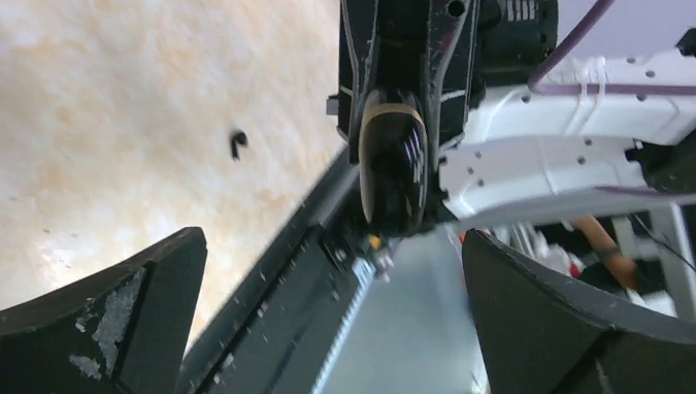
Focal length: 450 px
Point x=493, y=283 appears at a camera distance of 12.1 centimetres.
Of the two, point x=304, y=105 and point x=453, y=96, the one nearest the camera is point x=453, y=96.
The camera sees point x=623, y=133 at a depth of 37.2 centimetres.
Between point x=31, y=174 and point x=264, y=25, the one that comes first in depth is point x=31, y=174.
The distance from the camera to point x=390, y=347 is 64.6 centimetres.
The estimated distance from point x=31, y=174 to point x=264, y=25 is 33.7 centimetres.
